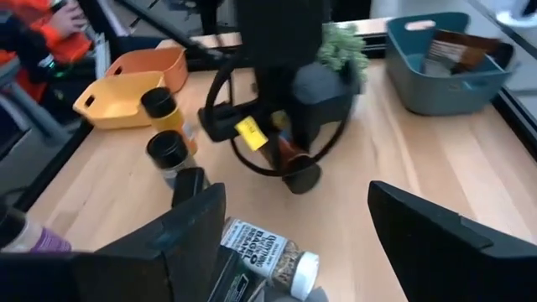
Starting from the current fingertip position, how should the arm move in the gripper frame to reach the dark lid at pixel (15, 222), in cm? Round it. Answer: 26 to the left; 11 down; 13 forward
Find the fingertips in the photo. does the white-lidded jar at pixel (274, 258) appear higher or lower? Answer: lower
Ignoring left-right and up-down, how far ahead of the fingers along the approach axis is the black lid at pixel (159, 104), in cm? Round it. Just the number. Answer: 25
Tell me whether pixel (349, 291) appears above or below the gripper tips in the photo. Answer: below
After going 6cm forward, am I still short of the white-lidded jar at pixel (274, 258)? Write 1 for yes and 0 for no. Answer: 1
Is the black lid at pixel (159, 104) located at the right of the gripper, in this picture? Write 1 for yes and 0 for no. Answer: 0
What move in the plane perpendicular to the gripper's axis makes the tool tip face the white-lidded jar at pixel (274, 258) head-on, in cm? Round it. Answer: 0 to the left; 14 down
